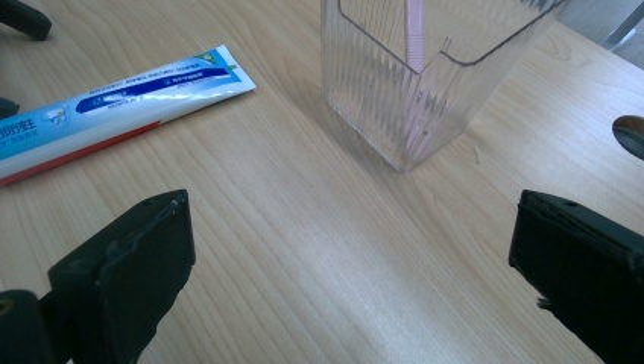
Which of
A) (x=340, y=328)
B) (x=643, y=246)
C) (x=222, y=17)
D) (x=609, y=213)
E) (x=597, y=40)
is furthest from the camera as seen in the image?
(x=597, y=40)

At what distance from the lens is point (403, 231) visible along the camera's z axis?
22.0 cm

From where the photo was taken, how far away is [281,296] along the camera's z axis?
196mm

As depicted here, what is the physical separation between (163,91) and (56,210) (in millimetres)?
106

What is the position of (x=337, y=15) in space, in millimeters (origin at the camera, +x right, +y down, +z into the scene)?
(10, -99, 197)

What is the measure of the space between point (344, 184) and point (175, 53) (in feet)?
0.643

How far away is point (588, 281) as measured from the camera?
6.4cm

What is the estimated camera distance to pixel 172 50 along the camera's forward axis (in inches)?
11.65

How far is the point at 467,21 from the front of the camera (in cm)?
22.7

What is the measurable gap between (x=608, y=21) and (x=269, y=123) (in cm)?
170.7

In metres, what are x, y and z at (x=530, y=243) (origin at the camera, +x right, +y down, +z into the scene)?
(0.050, 0.015, 0.078)

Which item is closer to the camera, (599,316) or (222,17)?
(599,316)

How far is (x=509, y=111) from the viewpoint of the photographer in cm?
27.9

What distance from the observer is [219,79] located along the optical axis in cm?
26.1

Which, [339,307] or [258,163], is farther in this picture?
[258,163]

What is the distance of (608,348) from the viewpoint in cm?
6.2

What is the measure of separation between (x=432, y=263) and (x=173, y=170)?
0.187 m

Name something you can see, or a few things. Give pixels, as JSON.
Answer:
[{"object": "clear ribbed cup", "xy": [424, 75]}]
